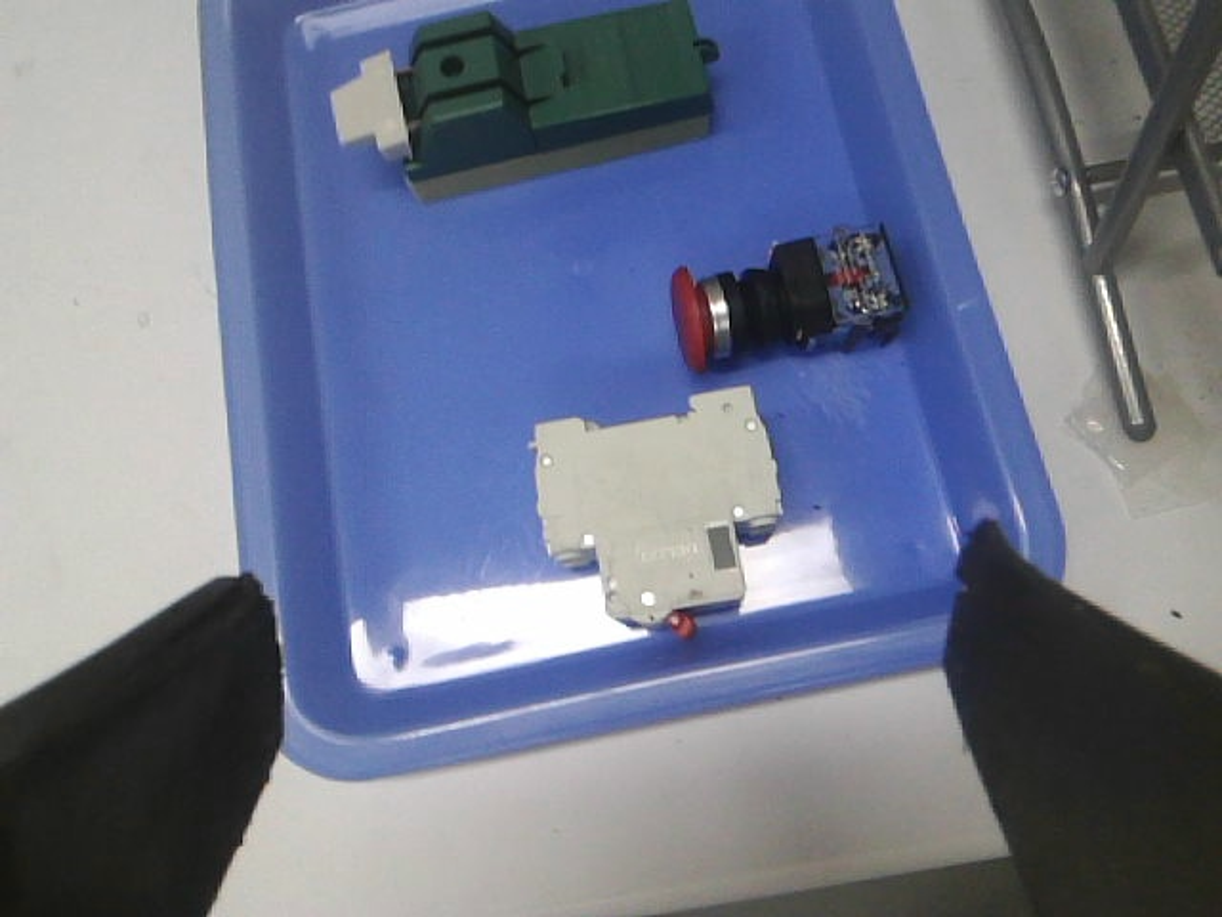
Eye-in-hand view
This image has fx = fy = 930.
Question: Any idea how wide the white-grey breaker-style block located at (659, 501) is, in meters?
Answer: ~0.077m

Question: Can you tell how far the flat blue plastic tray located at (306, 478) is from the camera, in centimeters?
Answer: ~33.7cm

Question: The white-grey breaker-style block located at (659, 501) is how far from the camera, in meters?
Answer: ~0.297m

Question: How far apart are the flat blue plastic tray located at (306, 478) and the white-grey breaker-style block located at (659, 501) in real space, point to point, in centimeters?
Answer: ~13.1cm

